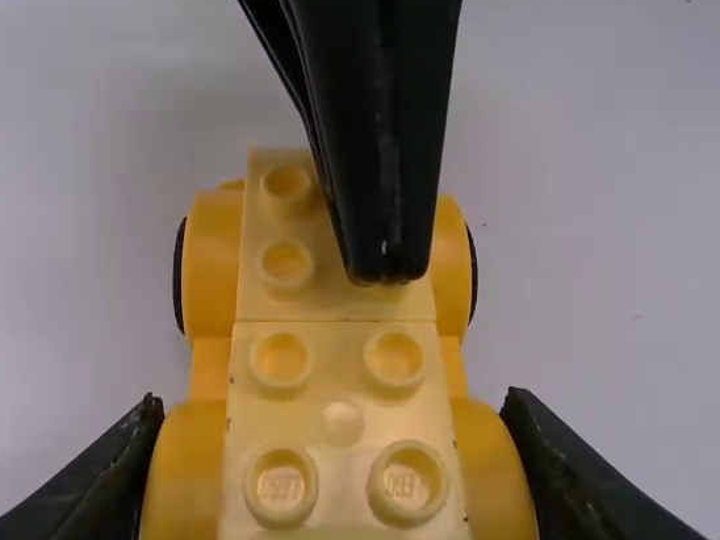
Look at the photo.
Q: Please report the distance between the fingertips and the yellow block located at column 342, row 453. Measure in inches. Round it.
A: The yellow block located at column 342, row 453 is 1 inch away.
